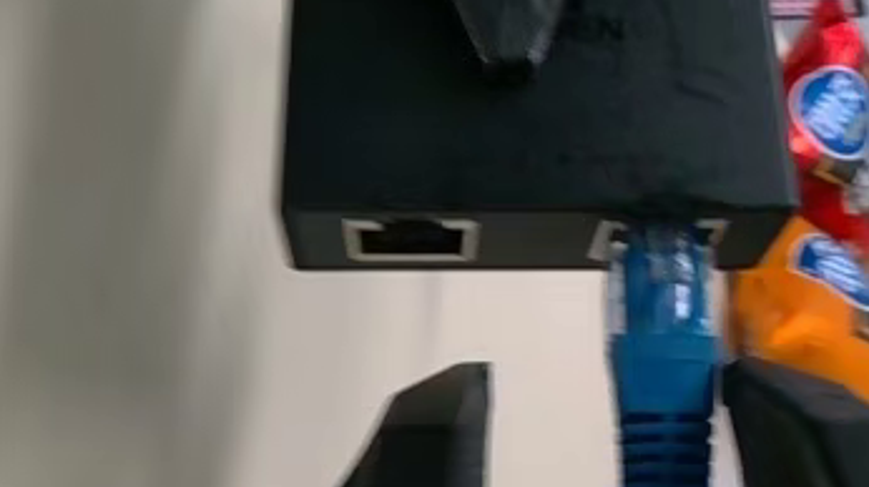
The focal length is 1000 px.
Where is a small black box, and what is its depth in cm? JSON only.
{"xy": [418, 159], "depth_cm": 11.0}
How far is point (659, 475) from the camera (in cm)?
10.5
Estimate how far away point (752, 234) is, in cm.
11.5
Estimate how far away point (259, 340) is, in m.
0.23
